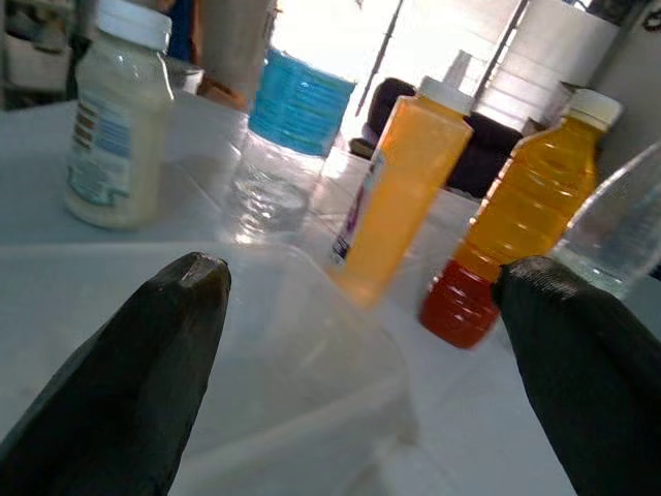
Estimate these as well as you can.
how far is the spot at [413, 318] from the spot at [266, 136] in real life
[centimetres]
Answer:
17.8
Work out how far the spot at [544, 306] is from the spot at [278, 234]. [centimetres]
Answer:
25.1
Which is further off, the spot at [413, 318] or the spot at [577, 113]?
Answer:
spot at [413, 318]
